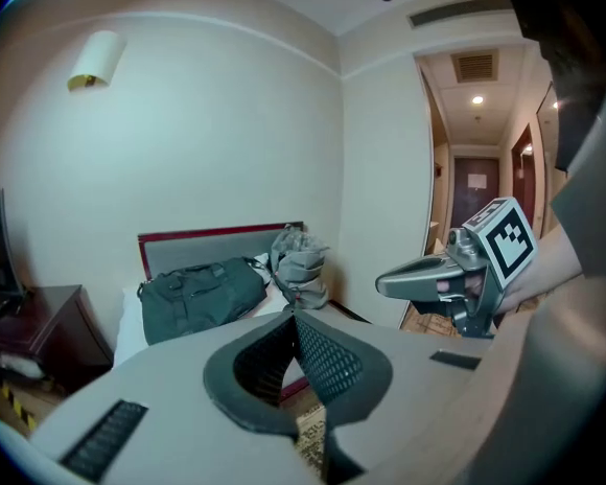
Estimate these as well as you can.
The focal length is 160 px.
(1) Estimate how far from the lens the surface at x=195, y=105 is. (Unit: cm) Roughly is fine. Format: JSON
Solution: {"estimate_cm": 48}
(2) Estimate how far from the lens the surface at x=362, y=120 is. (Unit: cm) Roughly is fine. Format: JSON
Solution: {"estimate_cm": 99}
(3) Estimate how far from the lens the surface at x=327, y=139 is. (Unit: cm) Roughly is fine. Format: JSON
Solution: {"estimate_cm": 102}
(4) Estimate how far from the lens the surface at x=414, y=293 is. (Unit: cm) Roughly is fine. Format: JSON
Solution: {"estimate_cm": 16}
